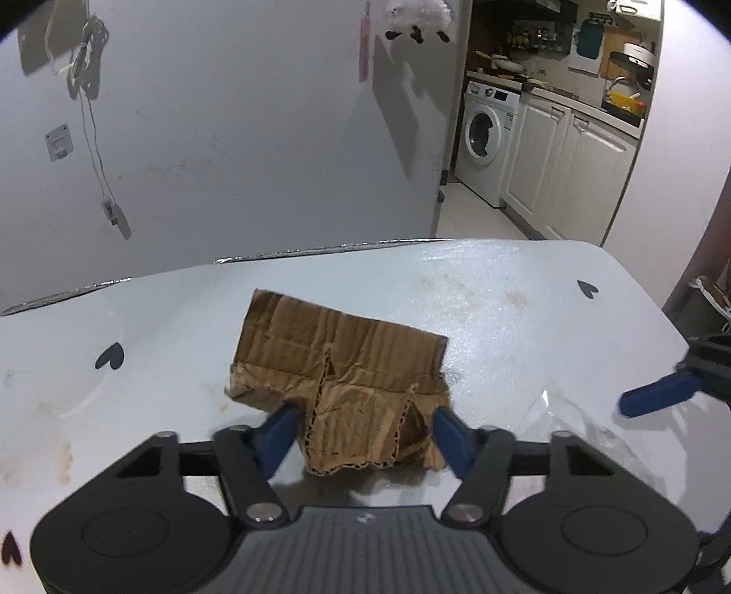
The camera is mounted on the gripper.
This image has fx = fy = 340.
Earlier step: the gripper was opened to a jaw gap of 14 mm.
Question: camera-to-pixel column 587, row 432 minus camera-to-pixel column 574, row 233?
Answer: Roughly -126.7 cm

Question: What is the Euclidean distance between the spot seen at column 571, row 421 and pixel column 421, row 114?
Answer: Roughly 50.0 cm

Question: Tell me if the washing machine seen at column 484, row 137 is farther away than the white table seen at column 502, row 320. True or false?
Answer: True

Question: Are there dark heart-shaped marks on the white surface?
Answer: Yes, several dark heart-shaped marks are visible on the white surface.

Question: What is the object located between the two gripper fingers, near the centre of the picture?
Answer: It is a creased piece of brown cardboard.

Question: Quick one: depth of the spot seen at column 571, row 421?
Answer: Roughly 18.6 cm

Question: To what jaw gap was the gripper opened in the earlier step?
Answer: 14 mm

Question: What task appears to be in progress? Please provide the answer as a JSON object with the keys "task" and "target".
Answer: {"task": "approaching or handling an object on a table with a gripper", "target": "folded piece of brown cardboard"}

